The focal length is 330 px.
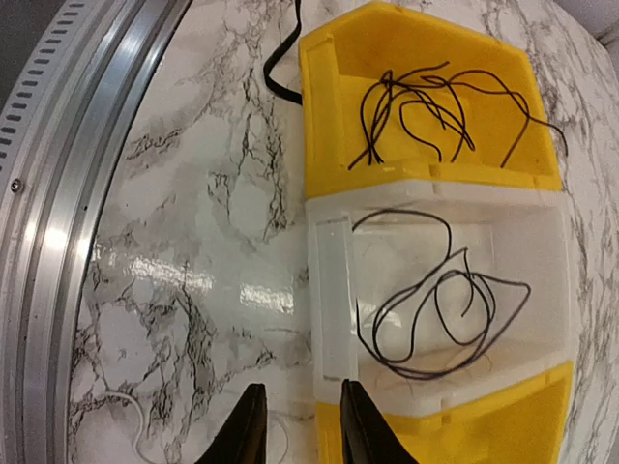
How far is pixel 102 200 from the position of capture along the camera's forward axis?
197 mm

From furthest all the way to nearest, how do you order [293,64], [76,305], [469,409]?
1. [293,64]
2. [76,305]
3. [469,409]

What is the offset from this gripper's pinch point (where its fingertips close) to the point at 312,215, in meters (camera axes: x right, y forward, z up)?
(0.006, 0.101, 0.060)

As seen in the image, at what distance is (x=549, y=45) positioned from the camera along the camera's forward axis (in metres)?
0.345

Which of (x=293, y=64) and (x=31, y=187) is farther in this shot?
(x=293, y=64)

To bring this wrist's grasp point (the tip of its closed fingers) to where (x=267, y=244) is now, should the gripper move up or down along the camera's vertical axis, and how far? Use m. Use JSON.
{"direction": "up", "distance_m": 0.042}

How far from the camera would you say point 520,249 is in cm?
22.1

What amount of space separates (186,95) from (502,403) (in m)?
0.289

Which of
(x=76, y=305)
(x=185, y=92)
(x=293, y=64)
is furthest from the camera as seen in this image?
(x=293, y=64)

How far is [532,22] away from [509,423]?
0.517 meters

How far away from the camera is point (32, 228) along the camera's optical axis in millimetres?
182

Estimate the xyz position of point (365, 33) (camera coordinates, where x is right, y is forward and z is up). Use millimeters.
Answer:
(43, 198, 134)

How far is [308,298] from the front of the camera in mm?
216

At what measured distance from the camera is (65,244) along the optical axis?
0.614ft

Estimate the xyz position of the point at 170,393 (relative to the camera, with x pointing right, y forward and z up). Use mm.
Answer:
(-85, 188, -107)

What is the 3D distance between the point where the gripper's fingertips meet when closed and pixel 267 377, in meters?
0.120

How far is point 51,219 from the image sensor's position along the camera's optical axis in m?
0.187

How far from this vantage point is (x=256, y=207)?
0.715ft

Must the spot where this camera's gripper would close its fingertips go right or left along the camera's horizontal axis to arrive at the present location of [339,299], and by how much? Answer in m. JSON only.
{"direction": "right", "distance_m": 0.020}

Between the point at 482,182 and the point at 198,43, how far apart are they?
0.743ft

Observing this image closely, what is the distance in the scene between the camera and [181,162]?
8.30 inches

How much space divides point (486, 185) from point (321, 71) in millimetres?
124

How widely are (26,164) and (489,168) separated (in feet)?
1.035

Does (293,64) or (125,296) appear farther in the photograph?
(293,64)

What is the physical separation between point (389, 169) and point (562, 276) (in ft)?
0.496

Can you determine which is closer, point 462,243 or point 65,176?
point 65,176

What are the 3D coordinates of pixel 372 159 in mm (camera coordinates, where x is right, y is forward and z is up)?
(53, 240, 52)
